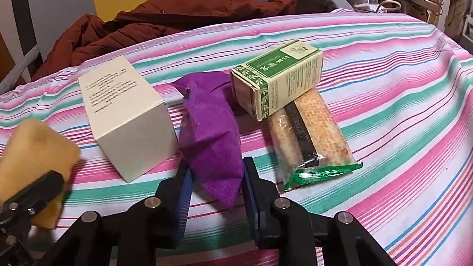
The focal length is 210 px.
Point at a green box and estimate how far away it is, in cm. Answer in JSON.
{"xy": [277, 79], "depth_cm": 13.4}
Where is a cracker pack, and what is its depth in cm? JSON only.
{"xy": [311, 141], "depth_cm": 12.8}
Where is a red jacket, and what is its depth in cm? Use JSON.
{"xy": [155, 17], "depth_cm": 42.5}
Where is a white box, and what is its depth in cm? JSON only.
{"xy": [127, 113], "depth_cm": 12.2}
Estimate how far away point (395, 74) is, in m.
0.187
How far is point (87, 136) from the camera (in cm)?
18.1
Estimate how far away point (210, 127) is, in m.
0.100
